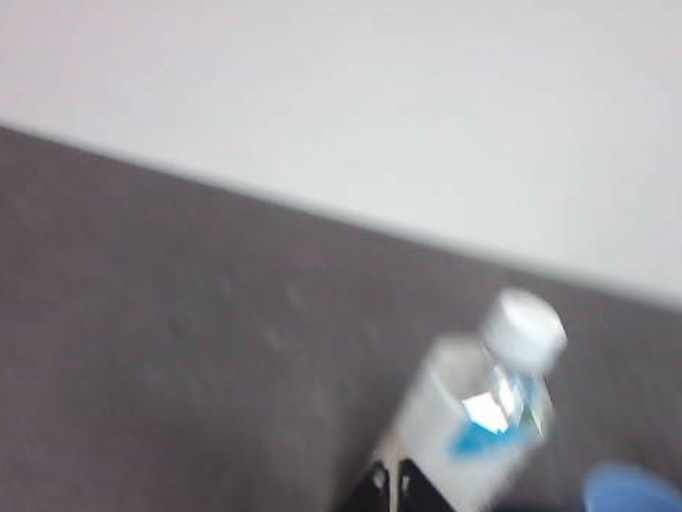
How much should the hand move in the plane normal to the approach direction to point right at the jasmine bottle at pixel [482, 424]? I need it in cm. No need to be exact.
right by 4; down by 7
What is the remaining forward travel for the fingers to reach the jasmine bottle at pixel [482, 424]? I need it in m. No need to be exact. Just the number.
0.14
